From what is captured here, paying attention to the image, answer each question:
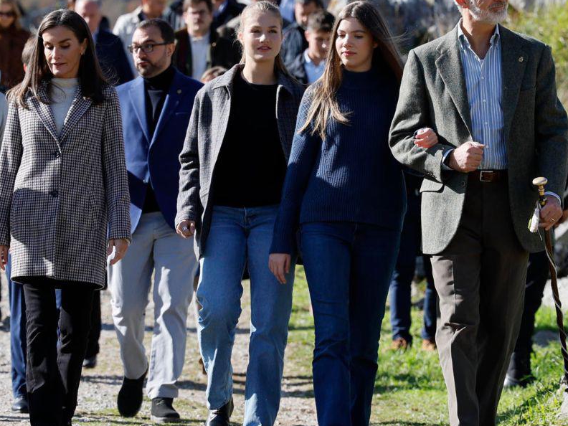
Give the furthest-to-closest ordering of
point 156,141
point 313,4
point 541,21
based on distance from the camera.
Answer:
point 541,21 → point 313,4 → point 156,141

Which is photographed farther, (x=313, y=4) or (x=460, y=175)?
(x=313, y=4)

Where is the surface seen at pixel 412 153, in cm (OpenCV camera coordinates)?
(61, -28, 1185)

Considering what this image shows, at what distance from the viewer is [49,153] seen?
497 inches

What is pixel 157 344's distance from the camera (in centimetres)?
1512

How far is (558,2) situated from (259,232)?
22154mm

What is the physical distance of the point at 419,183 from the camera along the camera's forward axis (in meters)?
17.2

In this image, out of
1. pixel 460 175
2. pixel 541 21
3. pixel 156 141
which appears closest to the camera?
pixel 460 175

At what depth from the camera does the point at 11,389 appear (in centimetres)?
1729

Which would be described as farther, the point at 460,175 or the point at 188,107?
the point at 188,107

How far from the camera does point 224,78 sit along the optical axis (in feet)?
43.9

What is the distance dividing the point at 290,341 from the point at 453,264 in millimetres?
9747

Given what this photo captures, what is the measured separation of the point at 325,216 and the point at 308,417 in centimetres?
413

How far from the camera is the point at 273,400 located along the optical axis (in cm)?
1252

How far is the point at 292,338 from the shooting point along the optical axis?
21654 mm

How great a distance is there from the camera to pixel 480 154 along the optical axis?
11.3 m

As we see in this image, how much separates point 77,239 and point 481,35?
223 centimetres

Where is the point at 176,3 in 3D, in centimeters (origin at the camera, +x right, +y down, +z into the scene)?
(-111, -215, 2585)

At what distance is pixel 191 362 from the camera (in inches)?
777

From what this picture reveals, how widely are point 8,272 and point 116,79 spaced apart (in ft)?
5.68

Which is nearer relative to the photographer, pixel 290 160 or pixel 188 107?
pixel 290 160

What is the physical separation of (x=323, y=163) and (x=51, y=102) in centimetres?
146

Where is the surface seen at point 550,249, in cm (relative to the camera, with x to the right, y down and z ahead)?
(142, 19, 1340)
